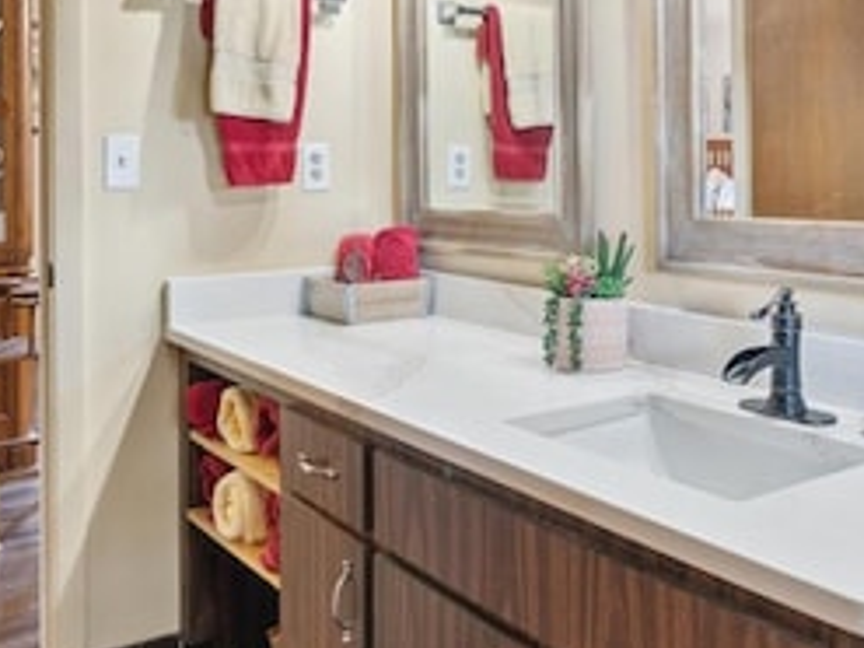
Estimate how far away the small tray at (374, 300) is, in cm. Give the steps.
Endpoints: (301, 300), (432, 301)
Physical span ≈ 29.8 cm
Span in the image = √((432 - 301)² + (301 - 300)²) = 131 px
Focal length ≈ 1040 px
Distance = focal length × physical span / span in the image = 1040 × 29.8 / 131 = 236.6 cm
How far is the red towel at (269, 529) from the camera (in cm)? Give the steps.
Endpoints: (267, 493), (267, 571)
Physical span ≈ 15.8 cm
Span in the image = 571 - 493 = 78 px
Distance = focal length × physical span / span in the image = 1040 × 15.8 / 78 = 210.7 cm
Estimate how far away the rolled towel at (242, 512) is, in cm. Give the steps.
Endpoints: (238, 470), (238, 543)
Physical span ≈ 15.1 cm
Span in the image = 543 - 470 = 73 px
Distance = focal length × physical span / span in the image = 1040 × 15.1 / 73 = 215.1 cm
